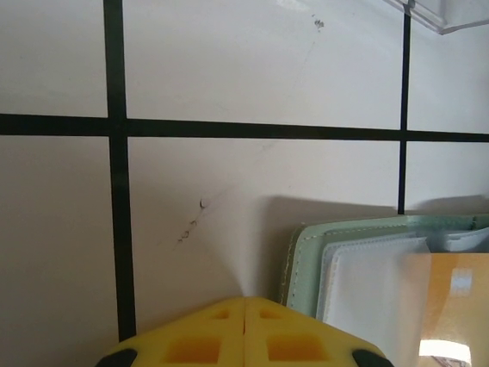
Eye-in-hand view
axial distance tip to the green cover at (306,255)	0.01 meters
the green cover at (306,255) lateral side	right
